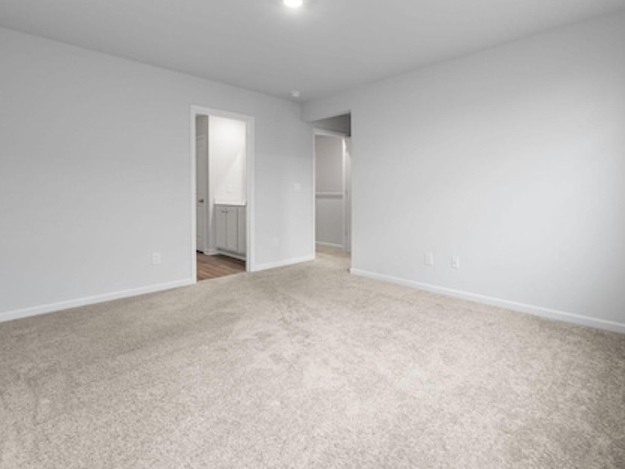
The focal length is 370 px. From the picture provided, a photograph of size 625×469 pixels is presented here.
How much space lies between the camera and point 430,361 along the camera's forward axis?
7.52ft

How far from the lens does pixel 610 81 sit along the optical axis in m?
2.43

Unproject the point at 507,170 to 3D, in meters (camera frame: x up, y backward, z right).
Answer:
(0.58, -3.09, 1.75)

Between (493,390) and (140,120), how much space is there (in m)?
3.90

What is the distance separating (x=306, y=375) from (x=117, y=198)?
275cm

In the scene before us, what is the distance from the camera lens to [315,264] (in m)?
5.37

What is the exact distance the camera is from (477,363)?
2242 millimetres

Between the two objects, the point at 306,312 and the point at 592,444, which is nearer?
the point at 592,444

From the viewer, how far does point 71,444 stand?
5.70 feet

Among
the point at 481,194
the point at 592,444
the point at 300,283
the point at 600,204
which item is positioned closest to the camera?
the point at 592,444

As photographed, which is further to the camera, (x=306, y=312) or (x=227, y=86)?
(x=227, y=86)

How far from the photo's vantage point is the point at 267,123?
497cm

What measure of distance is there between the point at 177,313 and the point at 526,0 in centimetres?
366

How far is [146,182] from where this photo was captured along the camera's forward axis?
158 inches

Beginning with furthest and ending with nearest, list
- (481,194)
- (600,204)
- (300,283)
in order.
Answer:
(300,283), (481,194), (600,204)

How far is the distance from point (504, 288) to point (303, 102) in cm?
368

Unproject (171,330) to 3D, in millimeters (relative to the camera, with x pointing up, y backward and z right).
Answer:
(-709, -3019, -1043)

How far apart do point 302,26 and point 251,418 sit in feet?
8.90

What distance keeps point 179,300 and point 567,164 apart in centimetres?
368

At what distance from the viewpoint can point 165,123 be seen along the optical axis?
4.07 m

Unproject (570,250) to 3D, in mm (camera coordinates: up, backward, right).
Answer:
(-126, -2773, 2078)

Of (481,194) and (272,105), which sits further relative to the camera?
(272,105)

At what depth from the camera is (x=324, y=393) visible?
6.58ft
